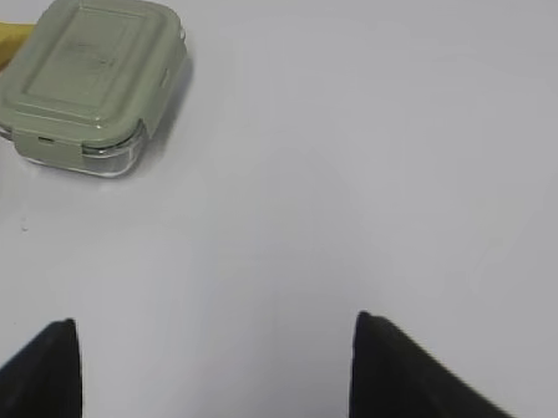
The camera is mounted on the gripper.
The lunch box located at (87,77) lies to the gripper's left.
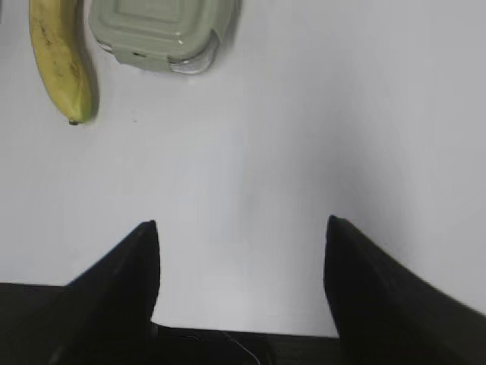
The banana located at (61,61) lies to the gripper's left.
